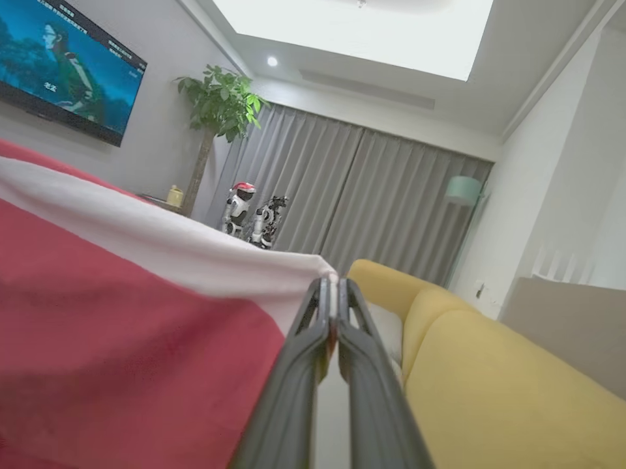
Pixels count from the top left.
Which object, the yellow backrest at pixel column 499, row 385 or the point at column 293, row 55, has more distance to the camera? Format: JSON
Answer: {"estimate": "point at column 293, row 55"}
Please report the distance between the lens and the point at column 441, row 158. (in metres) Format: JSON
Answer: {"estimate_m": 3.491}
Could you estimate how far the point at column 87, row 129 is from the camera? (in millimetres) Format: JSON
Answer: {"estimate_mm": 2463}
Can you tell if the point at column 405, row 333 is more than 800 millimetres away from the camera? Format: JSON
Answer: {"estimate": true}
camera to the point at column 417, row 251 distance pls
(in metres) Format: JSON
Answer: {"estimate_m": 3.431}
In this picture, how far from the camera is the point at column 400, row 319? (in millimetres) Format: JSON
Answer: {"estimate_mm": 2461}
